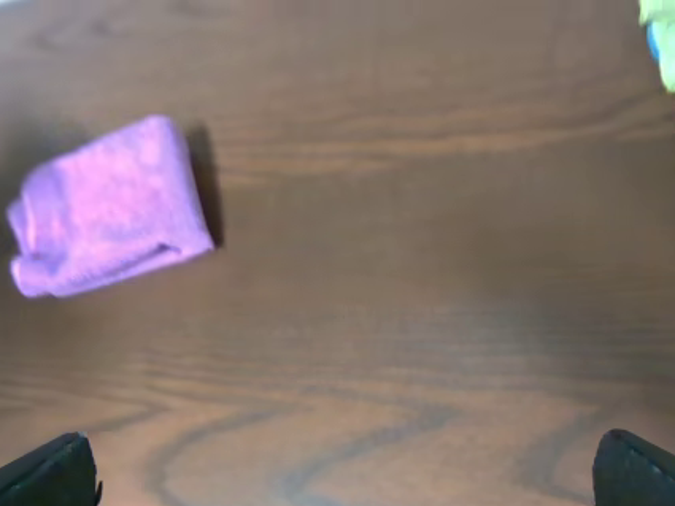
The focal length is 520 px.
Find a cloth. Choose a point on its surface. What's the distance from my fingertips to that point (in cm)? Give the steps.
Where the fingertips would meet: at (335, 472), depth ≈ 9.5 cm
Cloth: at (111, 207), depth ≈ 39.2 cm
Ahead = object depth - fingertip depth = 39.2 - 9.5 = 29.7 cm
Right of the fingertips ≈ -17.1 cm
Down from the fingertips ≈ -9.3 cm
Total distance = sqrt(ahead^2 + right^2 + down^2) = sqrt(29.7^2 + (-17.1)^2 + (-9.3)^2) = 35.5 cm
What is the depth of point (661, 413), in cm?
26.7
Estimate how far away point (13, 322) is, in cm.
42.4
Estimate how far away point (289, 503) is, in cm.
30.1
